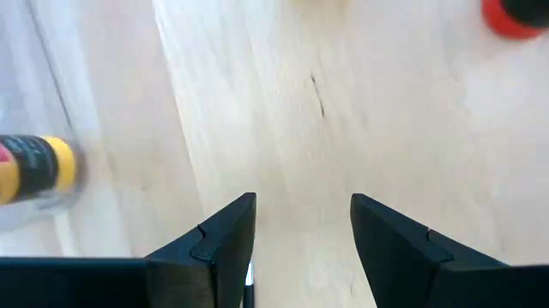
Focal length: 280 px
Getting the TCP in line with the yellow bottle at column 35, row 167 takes 12.6 cm left and 0.6 cm up.
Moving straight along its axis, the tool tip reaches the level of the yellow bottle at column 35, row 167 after 2.5 cm.
